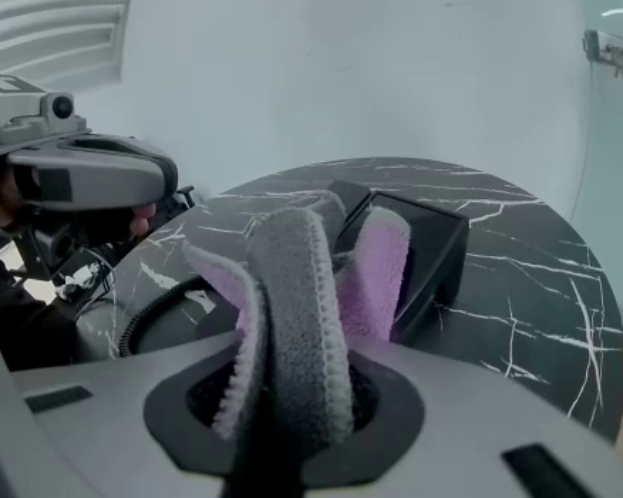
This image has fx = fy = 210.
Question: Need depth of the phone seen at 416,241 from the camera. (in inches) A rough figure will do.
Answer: 5 in from the camera.

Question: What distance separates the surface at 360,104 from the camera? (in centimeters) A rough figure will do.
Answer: That's 62 cm.

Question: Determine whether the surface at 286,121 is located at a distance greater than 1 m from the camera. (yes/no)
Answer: No.

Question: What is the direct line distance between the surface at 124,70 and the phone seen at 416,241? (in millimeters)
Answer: Roughly 2160 mm.

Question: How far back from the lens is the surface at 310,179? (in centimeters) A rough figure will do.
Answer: Roughly 54 cm.

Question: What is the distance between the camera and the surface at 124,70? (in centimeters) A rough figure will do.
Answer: Around 94 cm.

